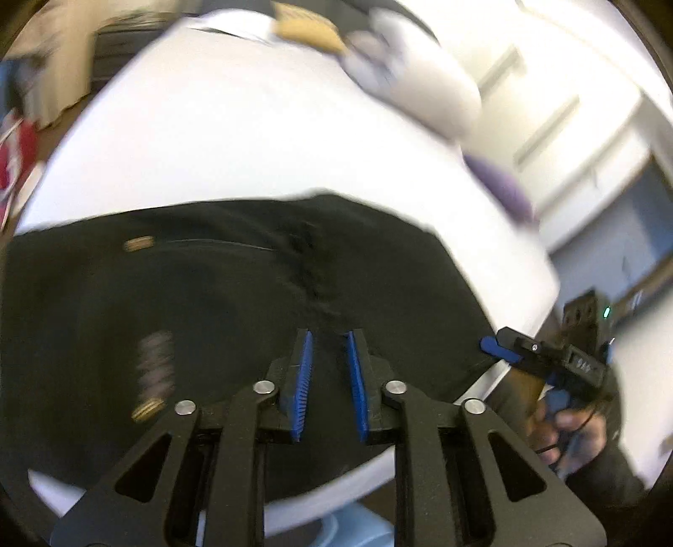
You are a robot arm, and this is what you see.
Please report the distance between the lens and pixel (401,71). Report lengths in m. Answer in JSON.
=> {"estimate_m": 0.947}
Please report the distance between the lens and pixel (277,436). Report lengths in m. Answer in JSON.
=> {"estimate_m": 0.066}
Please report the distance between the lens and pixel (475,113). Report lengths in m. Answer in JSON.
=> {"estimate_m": 1.017}
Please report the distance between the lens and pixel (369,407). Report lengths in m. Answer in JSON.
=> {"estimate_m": 0.074}
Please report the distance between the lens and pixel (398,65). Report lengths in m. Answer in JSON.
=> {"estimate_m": 0.959}
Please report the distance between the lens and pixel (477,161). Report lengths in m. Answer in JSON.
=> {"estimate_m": 1.224}
